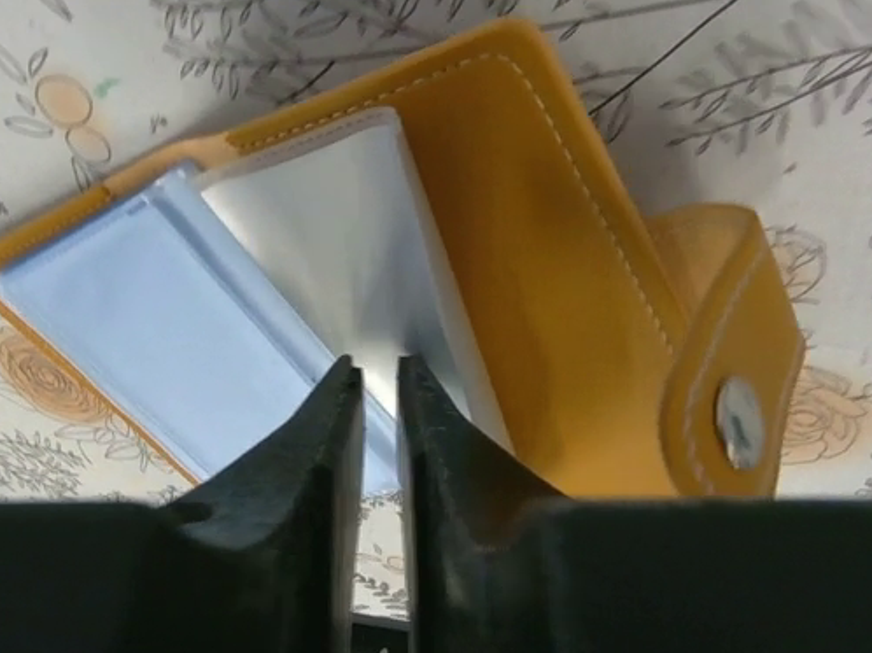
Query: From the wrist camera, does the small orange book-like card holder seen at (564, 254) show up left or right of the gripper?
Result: Right.
